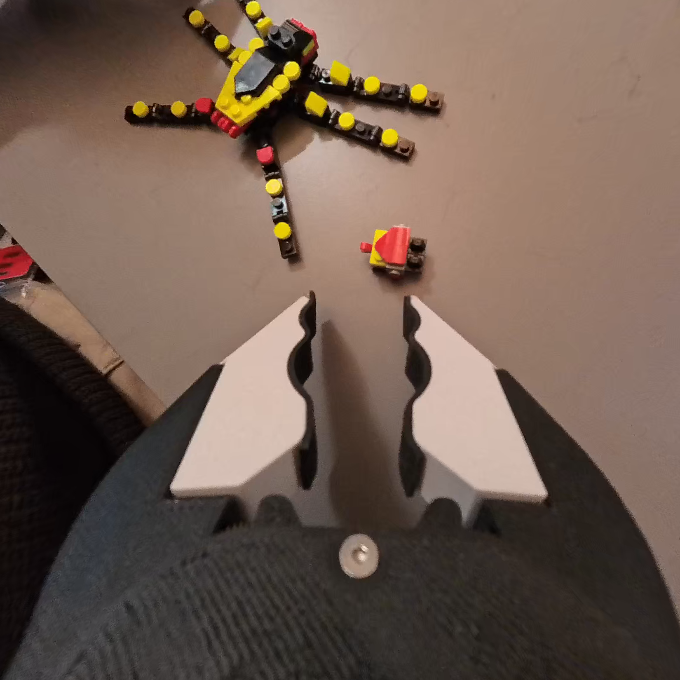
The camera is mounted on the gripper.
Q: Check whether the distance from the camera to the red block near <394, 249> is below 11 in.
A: Yes
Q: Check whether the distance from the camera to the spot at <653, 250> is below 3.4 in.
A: No
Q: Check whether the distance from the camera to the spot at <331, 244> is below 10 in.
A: Yes
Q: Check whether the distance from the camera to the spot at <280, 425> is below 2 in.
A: No
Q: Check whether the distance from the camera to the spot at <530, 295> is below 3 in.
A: No
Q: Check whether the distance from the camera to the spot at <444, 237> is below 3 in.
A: No
